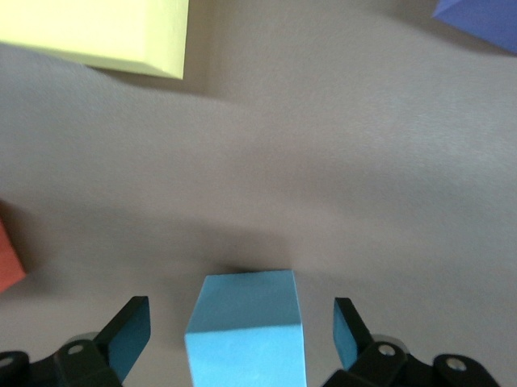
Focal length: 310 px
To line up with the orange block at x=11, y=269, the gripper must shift left.
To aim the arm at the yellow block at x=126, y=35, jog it 42 millimetres to the left and 129 millimetres up.
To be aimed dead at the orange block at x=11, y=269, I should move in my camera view up.
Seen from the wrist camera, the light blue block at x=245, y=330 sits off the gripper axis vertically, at 5 millimetres down.
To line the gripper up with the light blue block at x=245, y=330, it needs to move 2 millimetres to the right.
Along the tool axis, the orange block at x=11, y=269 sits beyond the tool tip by 42 millimetres.
